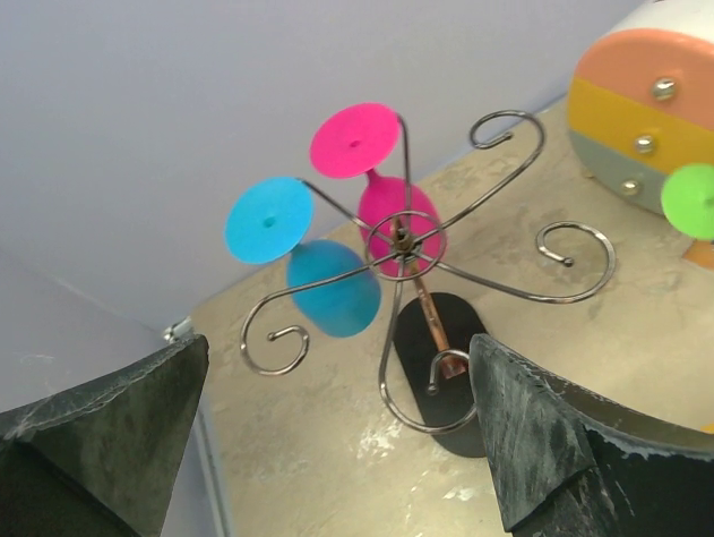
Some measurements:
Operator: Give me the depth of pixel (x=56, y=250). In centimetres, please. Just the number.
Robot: 58.2
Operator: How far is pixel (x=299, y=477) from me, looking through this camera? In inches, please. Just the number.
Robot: 22.5
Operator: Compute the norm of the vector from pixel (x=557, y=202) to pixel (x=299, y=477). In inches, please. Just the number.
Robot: 20.8
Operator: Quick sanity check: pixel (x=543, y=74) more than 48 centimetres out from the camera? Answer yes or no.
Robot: yes
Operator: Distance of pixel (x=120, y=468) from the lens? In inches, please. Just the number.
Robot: 3.7
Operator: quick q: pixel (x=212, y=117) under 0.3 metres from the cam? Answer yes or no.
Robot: no
